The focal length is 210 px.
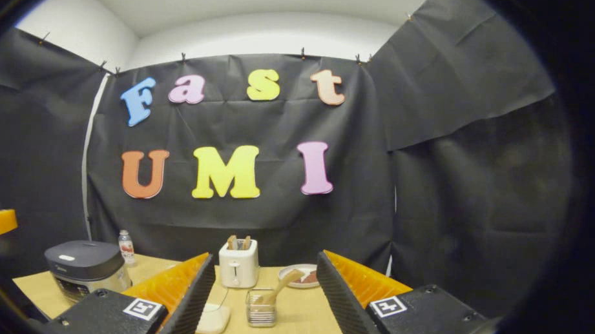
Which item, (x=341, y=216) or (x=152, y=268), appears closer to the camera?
(x=152, y=268)

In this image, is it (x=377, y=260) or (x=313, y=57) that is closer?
(x=377, y=260)

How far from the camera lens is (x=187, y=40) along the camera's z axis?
132.6 cm

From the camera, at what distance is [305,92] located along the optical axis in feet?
3.941

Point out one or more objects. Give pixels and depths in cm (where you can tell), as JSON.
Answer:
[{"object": "pale wooden spoon", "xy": [280, 285]}, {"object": "shallow white dish", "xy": [212, 319], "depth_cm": 36.3}, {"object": "white toaster", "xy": [239, 263], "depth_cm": 61.5}, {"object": "clear chopstick holder", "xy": [261, 308]}]

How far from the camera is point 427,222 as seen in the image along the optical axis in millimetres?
816

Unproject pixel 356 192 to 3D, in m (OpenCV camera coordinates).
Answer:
(0.327, 0.154, 1.106)

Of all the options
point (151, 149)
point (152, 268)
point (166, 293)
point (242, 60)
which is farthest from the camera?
point (242, 60)

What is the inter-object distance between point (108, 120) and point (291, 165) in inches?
49.20

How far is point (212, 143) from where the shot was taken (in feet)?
3.433

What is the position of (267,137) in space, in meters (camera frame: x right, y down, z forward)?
(-0.162, -0.183, 1.117)

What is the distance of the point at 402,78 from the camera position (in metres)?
0.956

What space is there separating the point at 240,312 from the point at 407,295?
598 millimetres

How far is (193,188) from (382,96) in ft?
4.149

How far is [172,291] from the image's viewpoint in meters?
0.077

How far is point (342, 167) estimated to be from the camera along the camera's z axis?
1130 millimetres

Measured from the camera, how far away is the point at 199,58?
1.127m

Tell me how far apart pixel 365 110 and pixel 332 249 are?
93.9 centimetres
